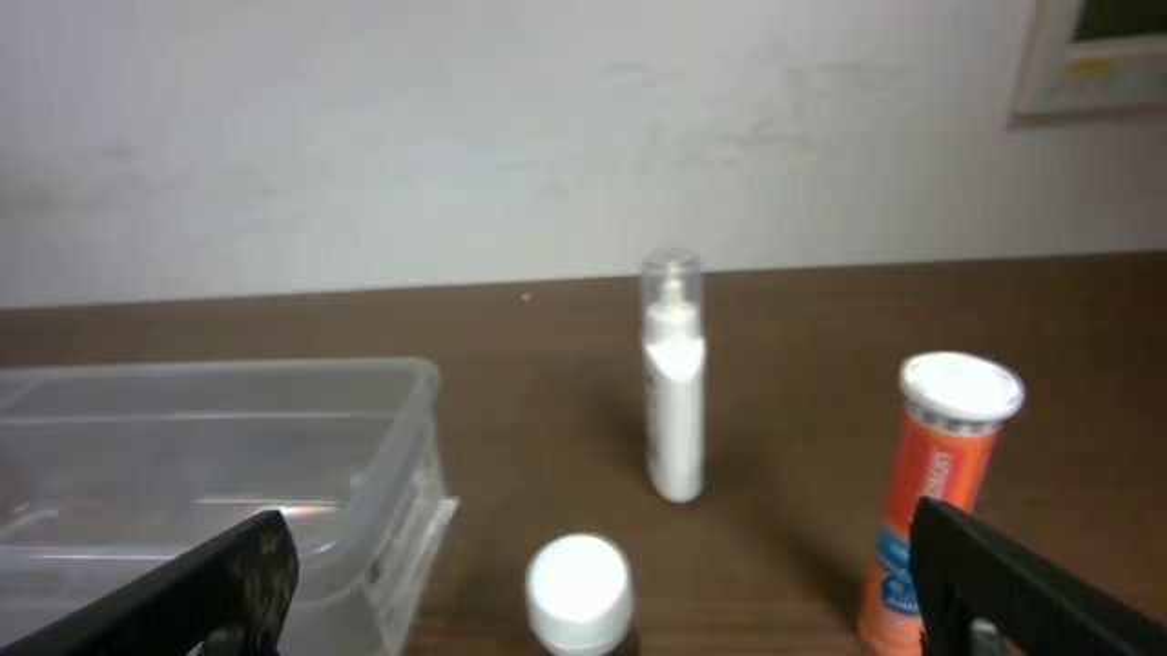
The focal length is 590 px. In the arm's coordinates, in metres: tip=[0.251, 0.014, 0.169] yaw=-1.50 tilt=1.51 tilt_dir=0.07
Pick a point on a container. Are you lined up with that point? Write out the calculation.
Container: at (155, 449)
Spot straight below the gripper: below the picture
Gap right in the picture ≈ -0.277 m
Gap up in the picture ≈ 0.219 m
Picture right, in the arm's axes = (cos(yaw), sin(yaw)) = (cos(-1.50), sin(-1.50)) = (0.071, -0.997)
Picture up, in the arm's axes = (-sin(yaw), cos(yaw)) = (0.997, 0.071)
Move = gap right × picture right + gap up × picture up = -0.277 × (0.071, -0.997) + 0.219 × (0.997, 0.071) = (0.199, 0.292) m
New position = tip + move = (0.251, 0.014) + (0.199, 0.292) = (0.450, 0.306) m
Length of the move = √(0.199² + 0.292²) = 0.353 m
Lined up (within 0.02 m)? 0.353 ≥ 0.02, so no
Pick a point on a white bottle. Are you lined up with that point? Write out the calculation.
White bottle: at (670, 281)
Spot straight below the gripper: below the picture
Gap right in the picture ≈ 0.042 m
Gap up in the picture ≈ 0.208 m
Picture right, in the arm's axes = (cos(yaw), sin(yaw)) = (cos(-1.50), sin(-1.50)) = (0.071, -0.997)
Picture up, in the arm's axes = (-sin(yaw), cos(yaw)) = (0.997, 0.071)
Move = gap right × picture right + gap up × picture up = 0.042 × (0.071, -0.997) + 0.208 × (0.997, 0.071) = (0.210, -0.027) m
New position = tip + move = (0.251, 0.014) + (0.210, -0.027) = (0.461, -0.013) m
Length of the move = √(0.210² + (-0.027)²) = 0.212 m
Lined up (within 0.02 m)? 0.212 ≥ 0.02, so no
